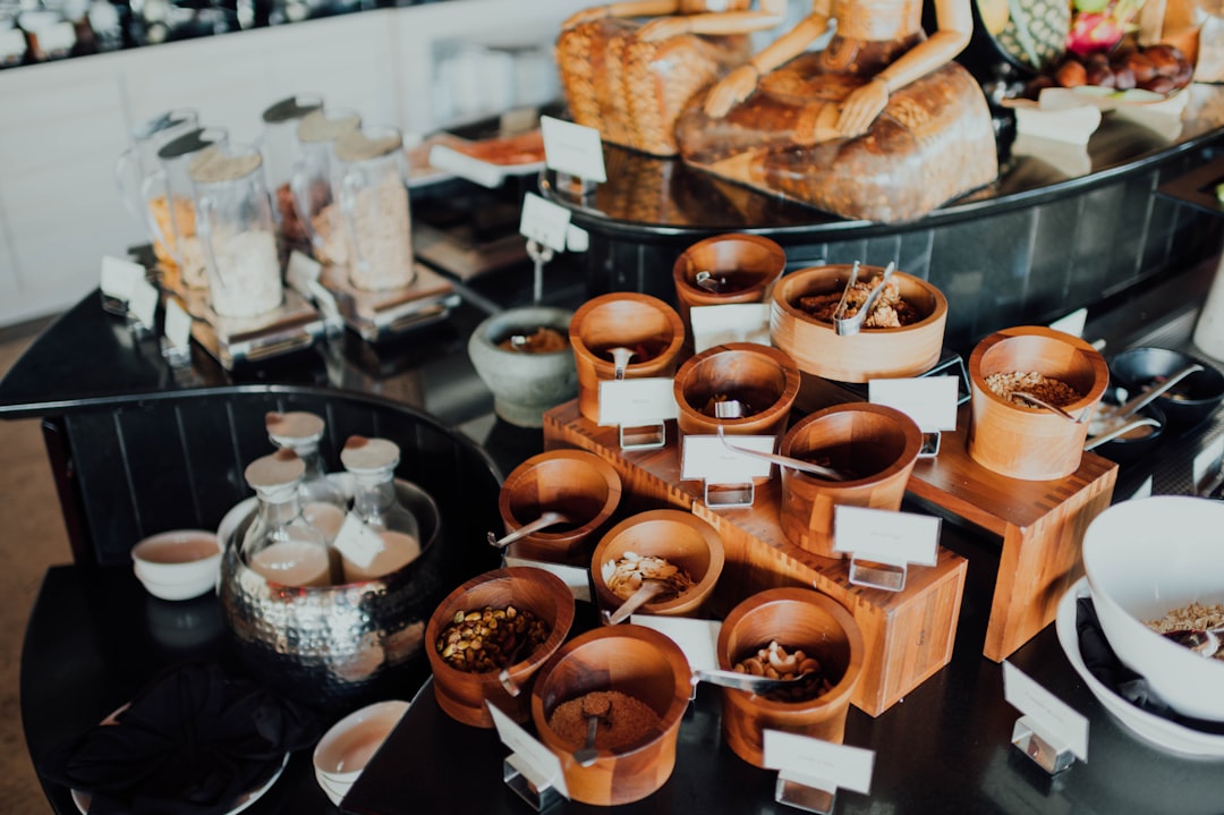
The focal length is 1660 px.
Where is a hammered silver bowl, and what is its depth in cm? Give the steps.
Position in the image: (338, 621)
Opposite edges: (238, 648), (448, 587)
Size in pixels = sqrt((448 - 238)^2 + (648 - 587)^2) = 219 px
True size ≈ 23.1 cm
Distance = focal length * true size / size in pixels = 1660 * 23.1 / 219 = 175.1 cm
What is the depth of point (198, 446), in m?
2.07
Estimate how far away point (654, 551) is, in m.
1.48
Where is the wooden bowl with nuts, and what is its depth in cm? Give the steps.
Position in the image: (780, 646)
Opposite edges: (758, 766), (813, 589)
Size in pixels = sqrt((813 - 758)^2 + (766 - 589)^2) = 185 px
True size ≈ 15.2 cm
Distance = focal length * true size / size in pixels = 1660 * 15.2 / 185 = 136.4 cm
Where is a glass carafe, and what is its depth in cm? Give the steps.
Position in the image: (236, 230)
Opposite edges: (222, 146), (249, 316)
Size in pixels = sqrt((249 - 222)^2 + (316 - 146)^2) = 172 px
True size ≈ 21.1 cm
Distance = focal length * true size / size in pixels = 1660 * 21.1 / 172 = 203.6 cm
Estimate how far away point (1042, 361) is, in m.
1.52
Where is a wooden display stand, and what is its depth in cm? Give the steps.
Position in the image: (779, 562)
Opposite edges: (547, 415), (948, 658)
Size in pixels = sqrt((948 - 547)^2 + (658 - 415)^2) = 469 px
True size ≈ 40.5 cm
Distance = focal length * true size / size in pixels = 1660 * 40.5 / 469 = 143.3 cm
